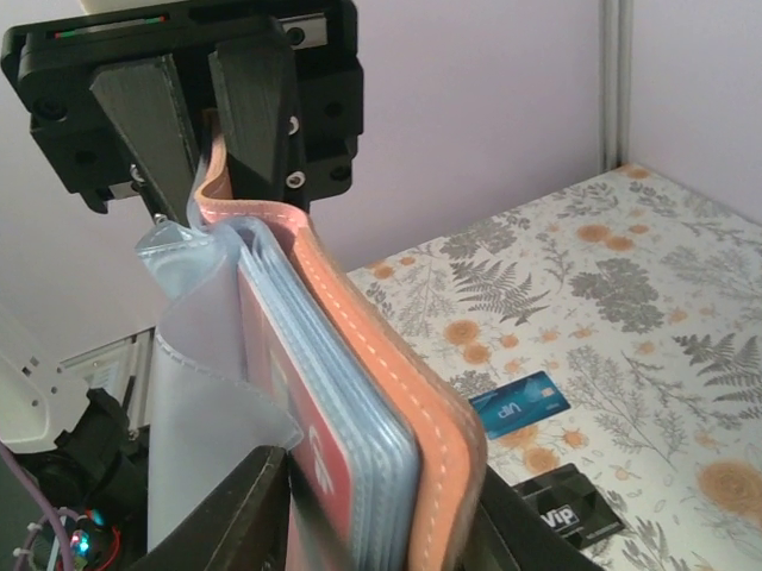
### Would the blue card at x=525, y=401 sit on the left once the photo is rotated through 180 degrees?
yes

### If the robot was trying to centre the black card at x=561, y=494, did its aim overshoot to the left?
yes

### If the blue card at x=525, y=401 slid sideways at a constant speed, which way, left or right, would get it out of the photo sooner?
right

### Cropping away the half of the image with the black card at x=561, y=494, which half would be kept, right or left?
left

